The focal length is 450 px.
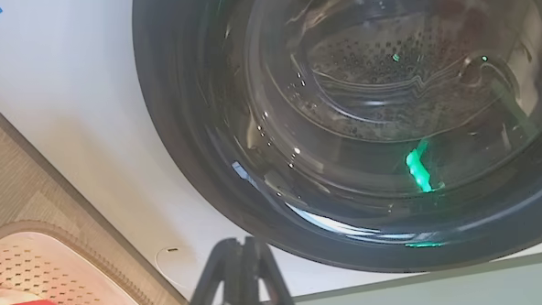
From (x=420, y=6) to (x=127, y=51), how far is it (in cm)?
27.6

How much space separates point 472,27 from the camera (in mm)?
408

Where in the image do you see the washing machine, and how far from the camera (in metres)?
[62, 80], 0.491 metres

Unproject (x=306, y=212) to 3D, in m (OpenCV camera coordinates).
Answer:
(0.040, 0.069, 0.505)

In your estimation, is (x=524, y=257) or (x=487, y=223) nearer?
(x=487, y=223)

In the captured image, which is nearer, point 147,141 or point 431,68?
point 431,68

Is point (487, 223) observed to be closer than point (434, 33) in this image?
No

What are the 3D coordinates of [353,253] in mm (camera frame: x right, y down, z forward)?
(98, 119, 526)

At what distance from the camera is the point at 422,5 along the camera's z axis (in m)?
0.41

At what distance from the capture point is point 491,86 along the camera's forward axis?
0.44 m

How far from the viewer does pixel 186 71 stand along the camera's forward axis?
419 mm

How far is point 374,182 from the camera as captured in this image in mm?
502

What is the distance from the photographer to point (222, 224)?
0.59m

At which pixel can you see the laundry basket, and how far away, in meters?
(54, 272), 0.461 meters

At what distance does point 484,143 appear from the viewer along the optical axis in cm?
46.5

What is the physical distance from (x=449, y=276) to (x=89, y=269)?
1.540ft

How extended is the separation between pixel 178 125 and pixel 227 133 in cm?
5.0

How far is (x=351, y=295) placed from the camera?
68.1 cm

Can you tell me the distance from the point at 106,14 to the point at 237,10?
129 mm
